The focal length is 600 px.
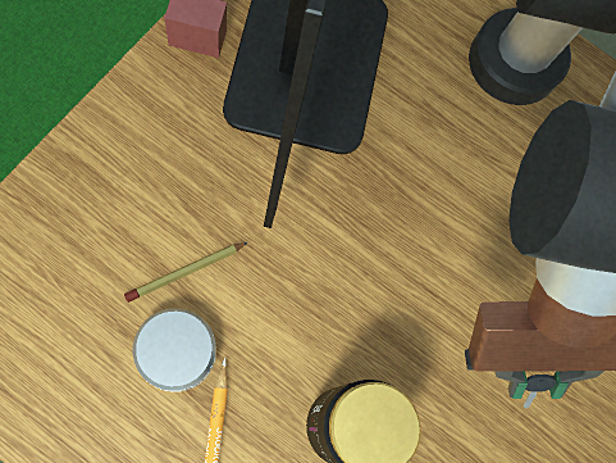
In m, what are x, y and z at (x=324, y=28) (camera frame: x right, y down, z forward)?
(0.019, -0.247, 0.769)

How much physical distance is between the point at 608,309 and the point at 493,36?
47.6 cm

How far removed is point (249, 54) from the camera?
745 mm

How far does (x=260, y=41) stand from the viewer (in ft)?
2.469

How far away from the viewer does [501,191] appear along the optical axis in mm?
745

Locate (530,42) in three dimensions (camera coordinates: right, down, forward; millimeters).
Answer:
(247, -208, 712)

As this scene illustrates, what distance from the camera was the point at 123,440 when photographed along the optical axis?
1.974ft

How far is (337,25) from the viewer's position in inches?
30.45

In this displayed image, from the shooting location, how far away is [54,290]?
2.096ft

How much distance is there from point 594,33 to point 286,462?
75.0cm

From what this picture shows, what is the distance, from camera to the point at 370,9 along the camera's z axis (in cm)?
78.6

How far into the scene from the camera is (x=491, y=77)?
756mm
